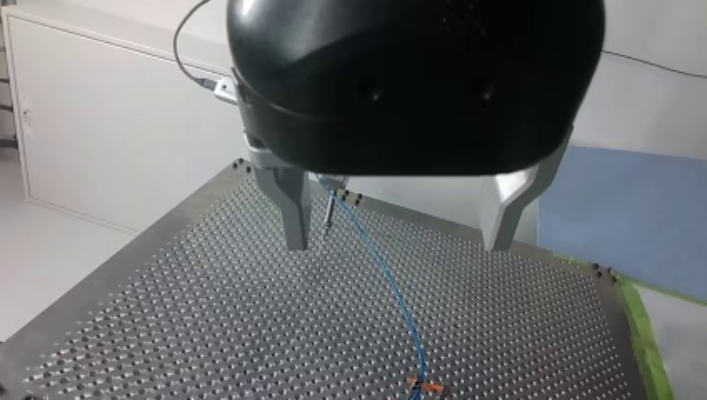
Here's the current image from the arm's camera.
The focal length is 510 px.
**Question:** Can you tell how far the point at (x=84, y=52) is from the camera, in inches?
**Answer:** Approx. 62.6 in

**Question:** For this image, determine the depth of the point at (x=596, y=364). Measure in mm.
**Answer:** Approx. 761 mm

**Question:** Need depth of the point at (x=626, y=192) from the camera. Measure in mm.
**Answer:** Approx. 1267 mm

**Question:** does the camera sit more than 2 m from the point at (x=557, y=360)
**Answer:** No

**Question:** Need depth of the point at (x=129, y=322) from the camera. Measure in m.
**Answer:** Approx. 0.637 m

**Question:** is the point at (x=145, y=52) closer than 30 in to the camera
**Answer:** No

